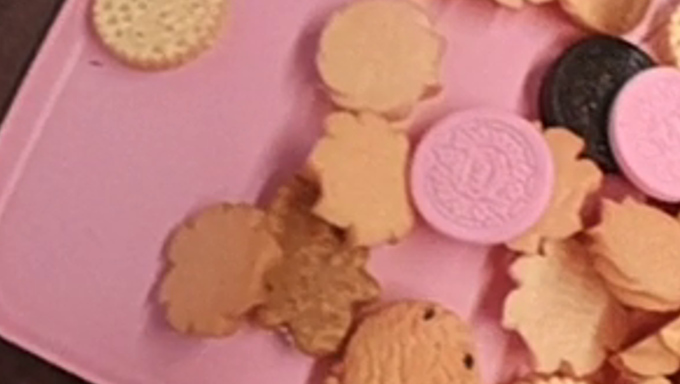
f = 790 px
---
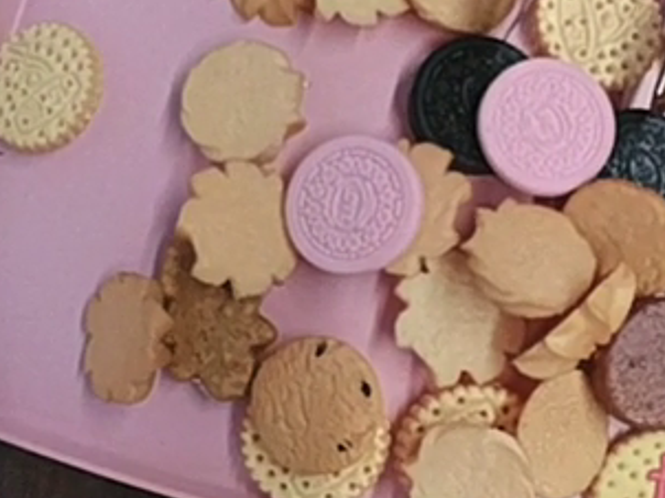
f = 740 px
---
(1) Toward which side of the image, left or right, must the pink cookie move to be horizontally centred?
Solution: Left
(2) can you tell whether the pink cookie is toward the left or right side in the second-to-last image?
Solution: Right
